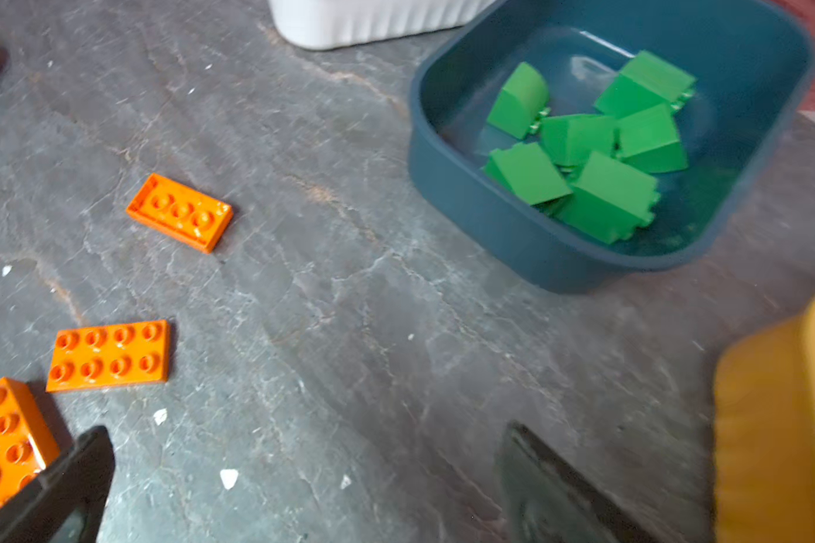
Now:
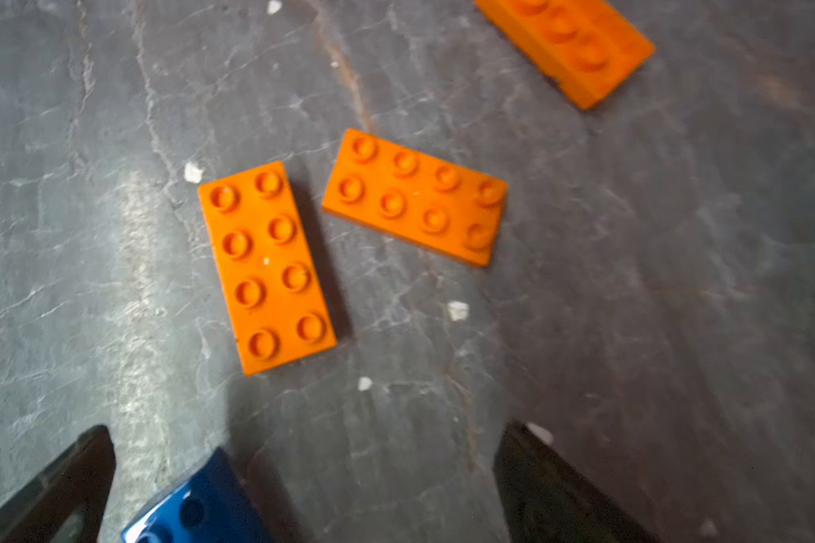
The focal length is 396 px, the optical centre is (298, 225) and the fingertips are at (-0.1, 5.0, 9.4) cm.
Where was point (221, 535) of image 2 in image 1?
out of view
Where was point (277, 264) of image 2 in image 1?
[4, 448]
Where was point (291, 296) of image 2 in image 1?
[16, 466]
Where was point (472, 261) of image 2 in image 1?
[155, 380]
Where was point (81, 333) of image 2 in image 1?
out of view
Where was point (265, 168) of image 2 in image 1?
out of view
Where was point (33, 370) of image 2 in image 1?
out of view
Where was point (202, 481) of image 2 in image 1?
out of view
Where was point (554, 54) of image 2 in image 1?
[177, 232]
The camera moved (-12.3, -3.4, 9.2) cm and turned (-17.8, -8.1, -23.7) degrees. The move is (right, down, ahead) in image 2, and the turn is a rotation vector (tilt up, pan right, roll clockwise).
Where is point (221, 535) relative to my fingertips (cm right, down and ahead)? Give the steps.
In image 1: out of view, so can't triangulate
Estimated depth: about 11.8 cm
Right of the camera: about -2.3 cm
Down from the camera: about 8.7 cm
Offset = (right, down, depth) - fingertips = (-2.3, 8.7, 11.8) - (-0.1, 5.0, 9.4) = (-2.2, 3.7, 2.4) cm
Between the fingers? no
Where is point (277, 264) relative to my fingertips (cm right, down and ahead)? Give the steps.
In image 1: (4, 448)
Lens distortion: small
Without the rotation = (4, 448) rotated by (17.8, 8.1, 23.7) degrees = (68, 196)
Shift in x = 68 - 277 = -209 px
Pixels from centre = 68 - 298 = -230 px
Depth = (focal length * move right - pixels from centre * move ahead) / shift = (396 * (-12.3) - (-230) * 9.2) / (-209) = (-4870.8 - (-2116)) / (-209) = -2754.8 / (-209) = 13.2 cm
Right of the camera = (x - centre x) * depth / focal length = (277 - 298) * 13.2 / 396 = -0.7 cm
Down from the camera = (y - centre y) * depth / focal length = (264 - 225) * 13.2 / 396 = 1.3 cm
Offset = (right, down, depth) - fingertips = (-0.7, 1.3, 13.2) - (-0.1, 5.0, 9.4) = (-0.6, -3.7, 3.8) cm
Between the fingers? no
